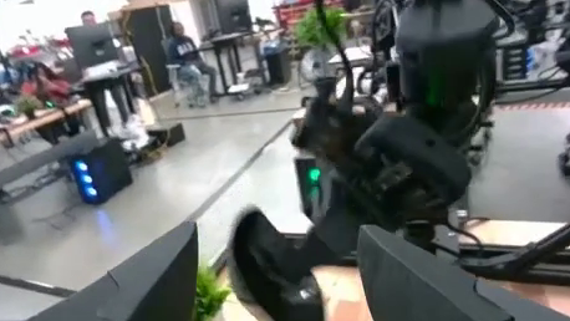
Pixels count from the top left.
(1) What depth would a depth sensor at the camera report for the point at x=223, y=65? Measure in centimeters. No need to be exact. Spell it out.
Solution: Five hundred eighty-three centimetres.
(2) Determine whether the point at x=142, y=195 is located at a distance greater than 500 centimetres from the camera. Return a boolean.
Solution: False
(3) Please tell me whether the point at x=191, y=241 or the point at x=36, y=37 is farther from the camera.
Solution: The point at x=36, y=37.
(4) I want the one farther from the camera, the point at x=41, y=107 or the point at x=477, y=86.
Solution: The point at x=41, y=107.
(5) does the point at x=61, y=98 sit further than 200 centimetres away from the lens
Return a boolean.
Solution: True
